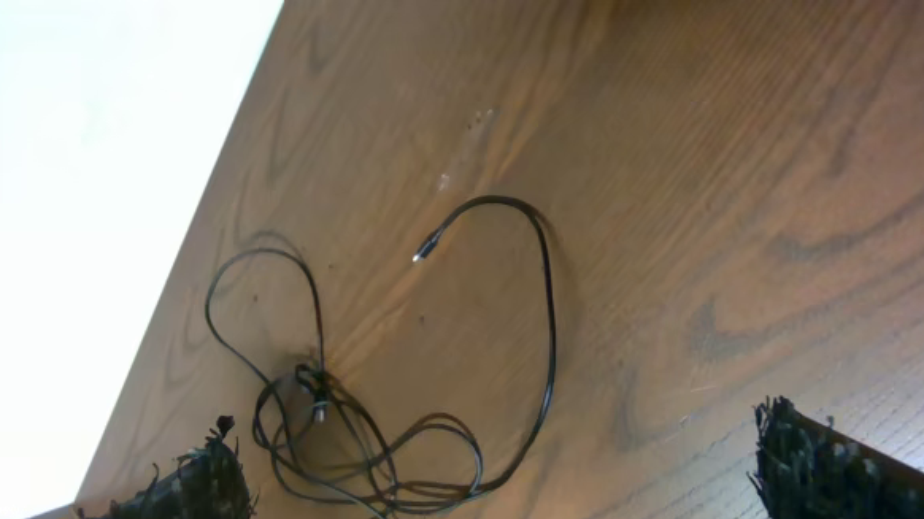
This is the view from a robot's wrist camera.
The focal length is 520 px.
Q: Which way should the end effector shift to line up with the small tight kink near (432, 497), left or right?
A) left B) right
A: A
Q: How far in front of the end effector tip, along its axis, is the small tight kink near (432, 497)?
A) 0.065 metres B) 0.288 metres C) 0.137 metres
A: B
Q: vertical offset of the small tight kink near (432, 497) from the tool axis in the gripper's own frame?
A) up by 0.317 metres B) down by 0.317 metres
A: B
